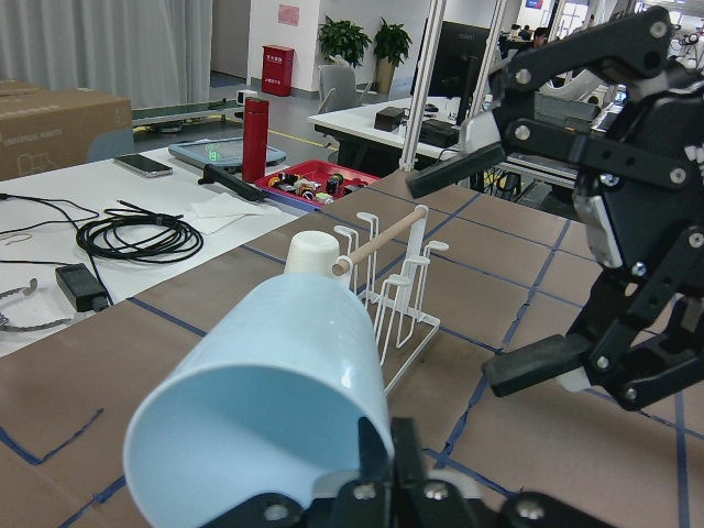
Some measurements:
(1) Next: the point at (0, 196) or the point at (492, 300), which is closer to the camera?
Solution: The point at (492, 300)
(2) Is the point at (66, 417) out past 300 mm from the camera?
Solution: Yes
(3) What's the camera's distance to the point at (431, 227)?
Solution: About 1124 mm
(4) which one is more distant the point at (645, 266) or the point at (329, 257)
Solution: The point at (329, 257)
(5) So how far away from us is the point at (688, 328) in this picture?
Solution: About 209 mm
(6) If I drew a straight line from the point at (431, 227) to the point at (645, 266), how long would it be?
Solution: About 931 mm
